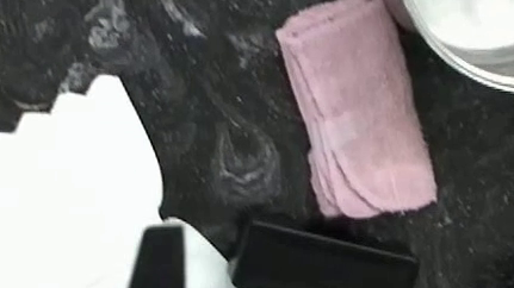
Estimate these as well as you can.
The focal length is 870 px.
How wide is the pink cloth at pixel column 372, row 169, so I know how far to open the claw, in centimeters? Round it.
7 cm.
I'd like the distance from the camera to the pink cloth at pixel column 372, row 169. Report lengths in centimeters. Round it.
58 cm.
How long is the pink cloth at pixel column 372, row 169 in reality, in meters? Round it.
0.14 m.
